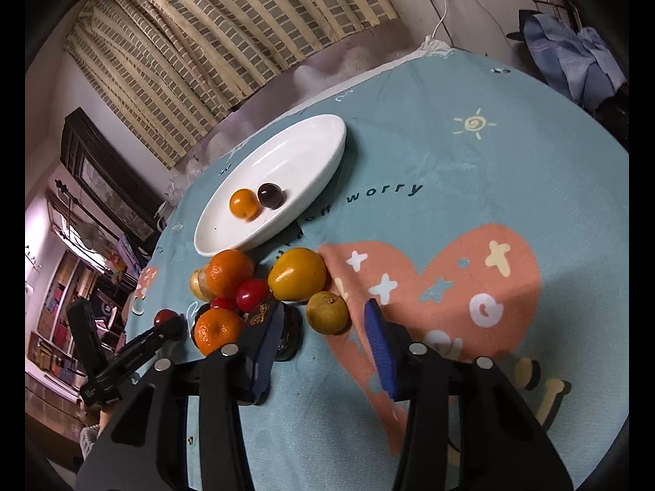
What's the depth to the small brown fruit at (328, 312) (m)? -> around 0.132 meters
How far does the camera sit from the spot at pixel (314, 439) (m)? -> around 0.102 meters
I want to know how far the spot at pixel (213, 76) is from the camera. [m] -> around 0.695 meters
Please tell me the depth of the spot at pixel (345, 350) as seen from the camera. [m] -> around 0.131 meters
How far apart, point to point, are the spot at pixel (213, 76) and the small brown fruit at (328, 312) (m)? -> around 1.048 meters
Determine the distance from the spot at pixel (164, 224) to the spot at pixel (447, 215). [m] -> around 1.222 meters
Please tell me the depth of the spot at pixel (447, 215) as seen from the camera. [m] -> around 0.138 meters
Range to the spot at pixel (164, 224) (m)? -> around 0.968 meters
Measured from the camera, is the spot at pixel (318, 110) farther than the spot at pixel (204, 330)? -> yes
